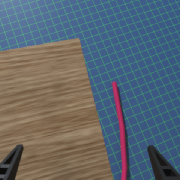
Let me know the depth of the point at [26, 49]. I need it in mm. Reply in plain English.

Looks like 218 millimeters.

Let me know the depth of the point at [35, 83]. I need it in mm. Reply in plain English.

Looks like 210 millimeters.

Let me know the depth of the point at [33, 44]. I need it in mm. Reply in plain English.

Looks like 221 millimeters.

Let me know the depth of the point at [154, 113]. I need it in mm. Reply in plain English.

Looks like 219 millimeters.

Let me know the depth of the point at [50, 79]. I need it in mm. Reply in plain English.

Looks like 213 millimeters.

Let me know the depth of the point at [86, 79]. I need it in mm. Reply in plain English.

Looks like 218 millimeters.

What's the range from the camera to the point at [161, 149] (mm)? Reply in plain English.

211 millimeters or so.

